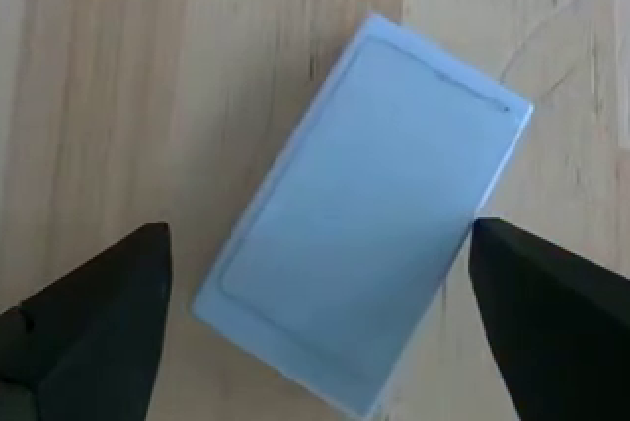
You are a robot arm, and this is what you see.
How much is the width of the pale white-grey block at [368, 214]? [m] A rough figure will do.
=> 0.03m
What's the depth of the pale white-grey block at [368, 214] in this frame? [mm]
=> 109mm
